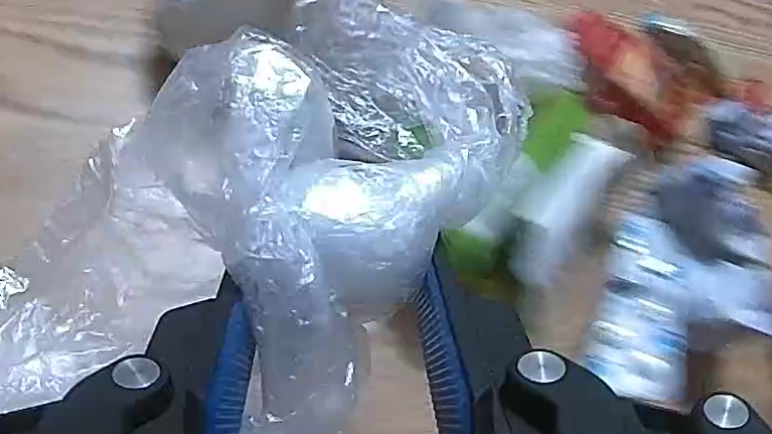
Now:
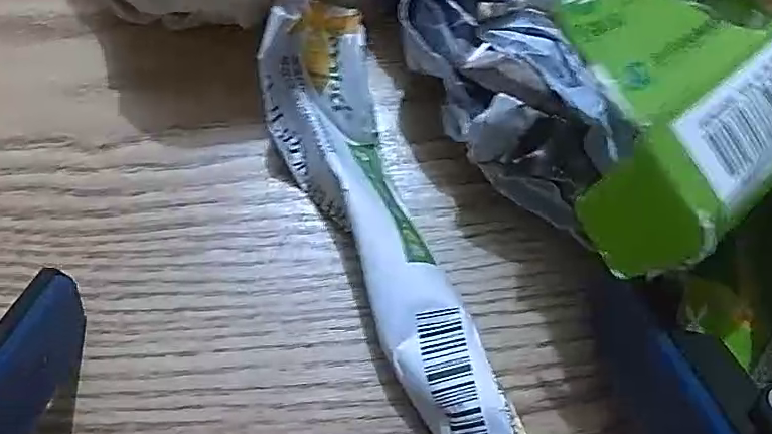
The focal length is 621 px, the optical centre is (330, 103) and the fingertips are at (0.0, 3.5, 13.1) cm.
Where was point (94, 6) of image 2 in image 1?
[136, 50]
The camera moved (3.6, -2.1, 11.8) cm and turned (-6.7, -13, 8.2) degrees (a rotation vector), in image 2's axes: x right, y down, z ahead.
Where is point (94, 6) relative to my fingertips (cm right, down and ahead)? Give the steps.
Same point in image 1: (136, 50)
Lens distortion: small
With the camera's turn undone = (136, 50) rotated by (6.7, 13, -8.2) degrees = (270, -3)
Shift in x = 270 − 94 = 176 px
Pixels from centre = 270 − 330 = -60 px
Depth = (focal length × move right − pixels from centre × move ahead) / shift = (621 × 3.6 − (-60) × 11.8) / 176 = (2235.6 − (-708)) / 176 = 2943.6 / 176 = 16.7 cm
Right of the camera ≈ -6.8 cm
Down from the camera ≈ -2.8 cm
Offset = (right, down, depth) − fingertips = (-6.8, -2.8, 16.7) − (0.0, 3.5, 13.1) = (-6.8, -6.3, 3.6) cm
If I closed now, would that point be between the fingertips? no
